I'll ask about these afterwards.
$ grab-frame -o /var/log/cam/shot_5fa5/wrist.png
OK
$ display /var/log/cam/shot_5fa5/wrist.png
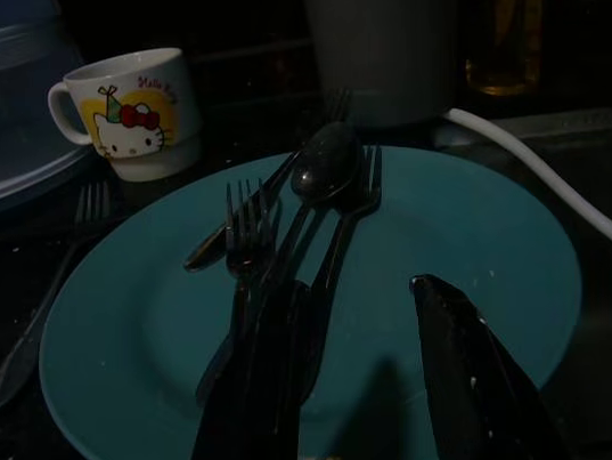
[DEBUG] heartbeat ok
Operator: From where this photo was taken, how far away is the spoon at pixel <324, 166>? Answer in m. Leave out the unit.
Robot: 0.261
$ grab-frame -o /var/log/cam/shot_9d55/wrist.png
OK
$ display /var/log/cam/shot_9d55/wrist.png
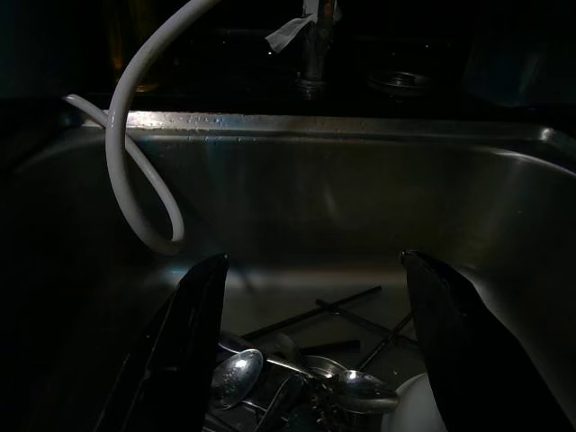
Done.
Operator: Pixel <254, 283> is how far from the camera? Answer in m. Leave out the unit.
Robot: 0.459
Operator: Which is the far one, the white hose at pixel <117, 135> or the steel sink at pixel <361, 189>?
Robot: steel sink
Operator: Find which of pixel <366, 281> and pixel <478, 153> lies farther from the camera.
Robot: pixel <366, 281>
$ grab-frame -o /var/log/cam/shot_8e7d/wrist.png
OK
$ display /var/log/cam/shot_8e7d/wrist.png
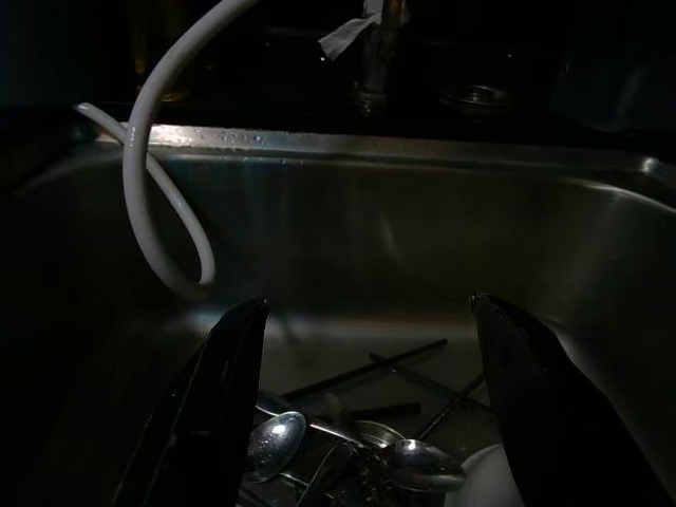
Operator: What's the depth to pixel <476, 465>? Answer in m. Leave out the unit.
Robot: 0.340
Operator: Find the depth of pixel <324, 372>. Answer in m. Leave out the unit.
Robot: 0.429
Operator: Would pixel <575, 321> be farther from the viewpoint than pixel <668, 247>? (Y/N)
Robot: Y
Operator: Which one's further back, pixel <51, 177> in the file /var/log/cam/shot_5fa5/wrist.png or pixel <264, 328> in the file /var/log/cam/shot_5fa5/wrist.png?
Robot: pixel <51, 177> in the file /var/log/cam/shot_5fa5/wrist.png
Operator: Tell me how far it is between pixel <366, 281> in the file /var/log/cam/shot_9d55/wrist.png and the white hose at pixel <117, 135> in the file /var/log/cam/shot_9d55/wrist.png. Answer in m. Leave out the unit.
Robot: 0.352
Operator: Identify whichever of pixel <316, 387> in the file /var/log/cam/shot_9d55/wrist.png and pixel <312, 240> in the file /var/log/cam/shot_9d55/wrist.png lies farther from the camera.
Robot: pixel <312, 240> in the file /var/log/cam/shot_9d55/wrist.png
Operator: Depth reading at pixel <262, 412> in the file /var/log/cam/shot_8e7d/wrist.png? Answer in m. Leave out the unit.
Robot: 0.382
